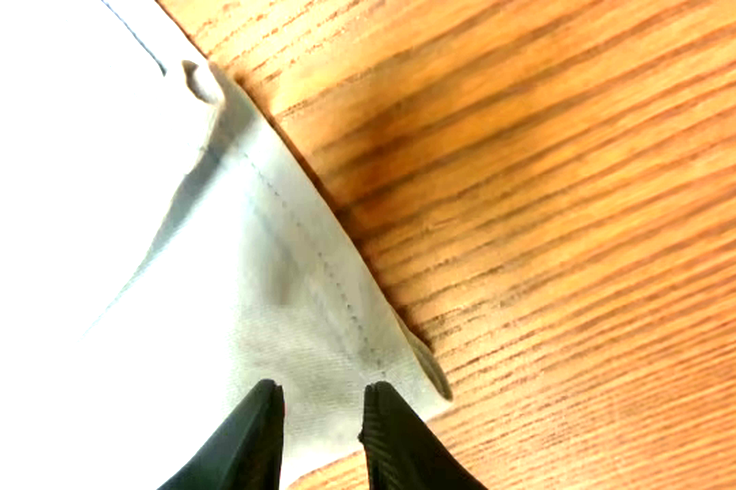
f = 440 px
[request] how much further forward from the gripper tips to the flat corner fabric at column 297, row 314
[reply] 3 centimeters
